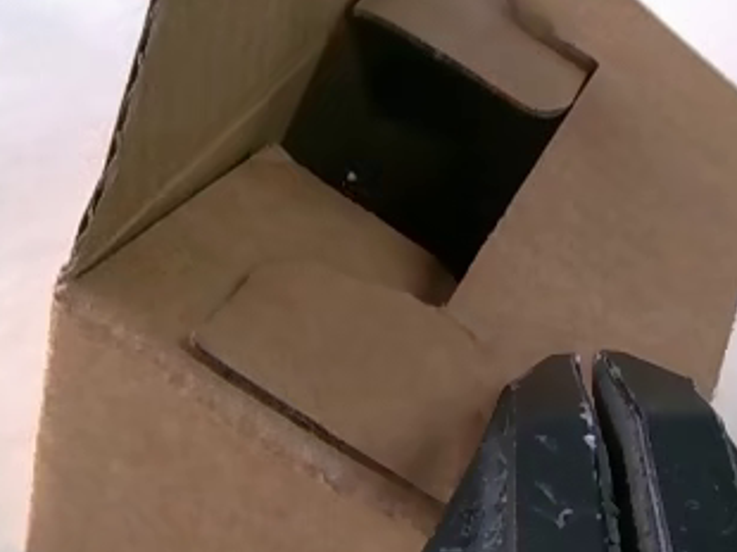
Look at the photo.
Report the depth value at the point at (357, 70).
~0.14 m
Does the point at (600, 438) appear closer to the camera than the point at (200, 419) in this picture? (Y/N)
Y
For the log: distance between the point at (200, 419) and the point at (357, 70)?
~0.06 m
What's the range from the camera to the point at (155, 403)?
~0.10 m
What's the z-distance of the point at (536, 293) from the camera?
~0.11 m
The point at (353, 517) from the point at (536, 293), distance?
~0.03 m
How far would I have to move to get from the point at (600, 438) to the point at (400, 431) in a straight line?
~0.03 m
